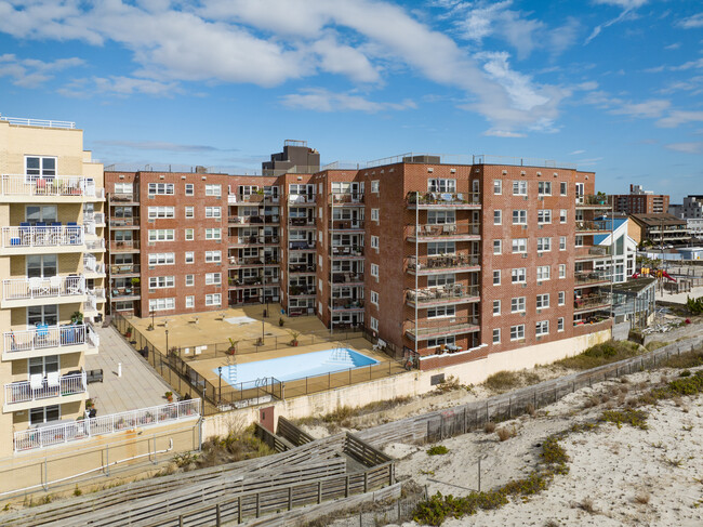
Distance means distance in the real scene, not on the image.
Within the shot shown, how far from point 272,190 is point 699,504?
48650mm

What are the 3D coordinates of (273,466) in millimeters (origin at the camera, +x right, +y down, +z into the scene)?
(-3979, 10318, 25562)

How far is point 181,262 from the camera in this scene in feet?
178

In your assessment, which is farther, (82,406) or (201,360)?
(201,360)

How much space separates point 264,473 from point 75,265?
47.3 ft

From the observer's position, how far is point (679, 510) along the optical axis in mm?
23141

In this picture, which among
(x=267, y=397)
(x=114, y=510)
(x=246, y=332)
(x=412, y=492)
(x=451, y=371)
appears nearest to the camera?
(x=114, y=510)

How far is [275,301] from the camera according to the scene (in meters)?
62.0

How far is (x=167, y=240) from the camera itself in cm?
5328

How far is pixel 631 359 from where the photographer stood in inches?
1802

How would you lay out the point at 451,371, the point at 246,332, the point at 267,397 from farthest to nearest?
the point at 246,332
the point at 451,371
the point at 267,397

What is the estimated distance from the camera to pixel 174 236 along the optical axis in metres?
53.6

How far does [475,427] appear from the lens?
34.6m

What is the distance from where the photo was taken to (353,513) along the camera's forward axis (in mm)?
24094

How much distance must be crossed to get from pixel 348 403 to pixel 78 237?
64.6 ft

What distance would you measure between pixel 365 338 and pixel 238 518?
25.4m

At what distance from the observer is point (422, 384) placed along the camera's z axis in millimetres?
37812

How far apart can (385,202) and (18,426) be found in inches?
1183

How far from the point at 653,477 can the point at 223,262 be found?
4429 centimetres

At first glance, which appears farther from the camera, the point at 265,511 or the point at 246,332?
the point at 246,332

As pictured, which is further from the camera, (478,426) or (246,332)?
(246,332)

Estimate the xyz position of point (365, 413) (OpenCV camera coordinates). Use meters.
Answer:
(0.93, 10.30, 34.50)

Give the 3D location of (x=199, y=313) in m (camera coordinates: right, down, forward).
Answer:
(-16.67, 5.46, 55.25)
